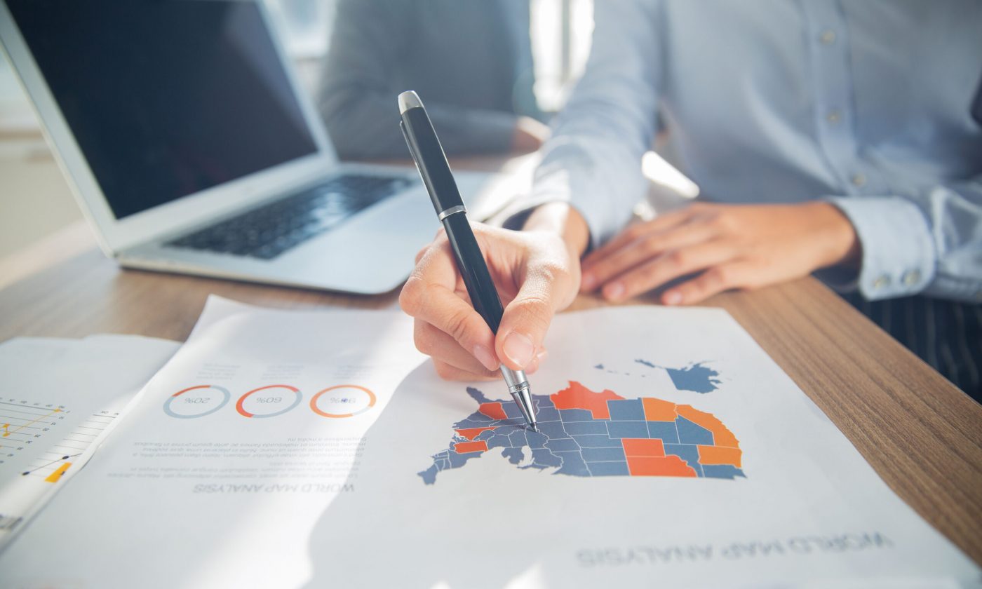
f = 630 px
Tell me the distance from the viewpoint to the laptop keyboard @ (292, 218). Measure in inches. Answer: 17.6 inches
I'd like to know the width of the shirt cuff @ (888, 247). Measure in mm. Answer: 67 millimeters
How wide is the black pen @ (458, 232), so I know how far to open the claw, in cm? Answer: 1.0 centimeters
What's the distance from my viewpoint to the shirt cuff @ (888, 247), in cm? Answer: 37.4 centimeters
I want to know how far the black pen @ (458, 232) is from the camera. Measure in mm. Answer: 273 millimeters
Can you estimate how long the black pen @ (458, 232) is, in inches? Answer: 6.1 inches
